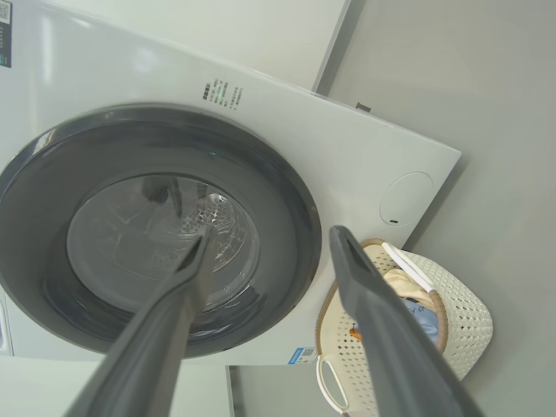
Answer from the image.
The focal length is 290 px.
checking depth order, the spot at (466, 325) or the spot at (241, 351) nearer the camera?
spot at (466, 325)

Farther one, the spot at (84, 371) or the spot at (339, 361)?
spot at (84, 371)

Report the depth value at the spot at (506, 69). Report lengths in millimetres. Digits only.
482

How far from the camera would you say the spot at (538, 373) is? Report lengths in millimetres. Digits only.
353

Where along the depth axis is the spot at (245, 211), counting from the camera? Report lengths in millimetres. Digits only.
434

